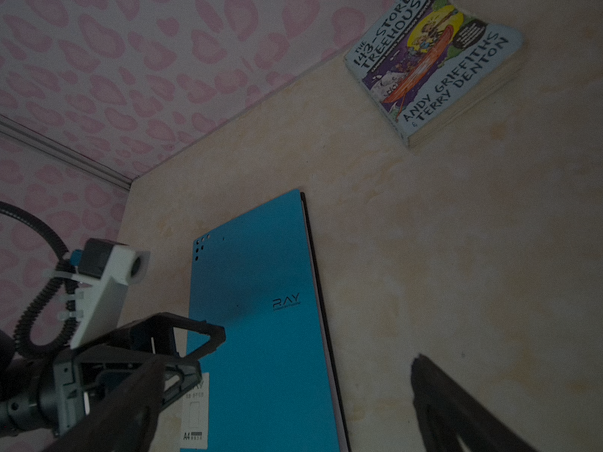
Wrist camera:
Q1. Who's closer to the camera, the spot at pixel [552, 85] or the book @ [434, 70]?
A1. The spot at pixel [552, 85]

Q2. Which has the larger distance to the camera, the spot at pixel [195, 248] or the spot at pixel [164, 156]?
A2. The spot at pixel [164, 156]

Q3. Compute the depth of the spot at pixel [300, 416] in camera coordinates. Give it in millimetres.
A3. Approximately 281 millimetres

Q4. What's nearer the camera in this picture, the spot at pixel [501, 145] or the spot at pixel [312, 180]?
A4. The spot at pixel [501, 145]

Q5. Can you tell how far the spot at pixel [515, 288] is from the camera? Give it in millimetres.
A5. Approximately 234 millimetres

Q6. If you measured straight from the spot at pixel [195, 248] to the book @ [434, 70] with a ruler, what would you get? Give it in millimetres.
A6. Approximately 445 millimetres

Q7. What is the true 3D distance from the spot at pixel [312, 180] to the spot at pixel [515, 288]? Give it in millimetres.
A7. Approximately 258 millimetres

